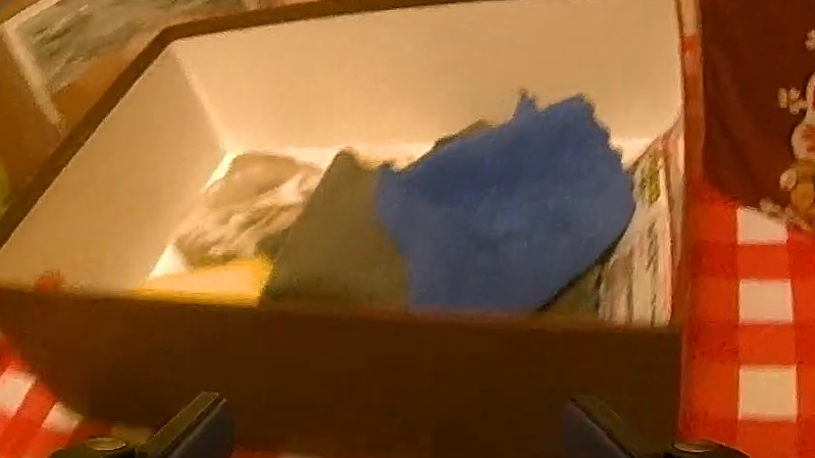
Moving the box at (367,70) horizontally to reach the blue fuzzy cloth at (498,217): right or left?
right
is the blue fuzzy cloth at (498,217) narrow enough for a gripper opening of 8 cm? True or false?
False.
Tell me if the box at (367,70) is up or down from the blue fuzzy cloth at (498,217) in this photo.
up
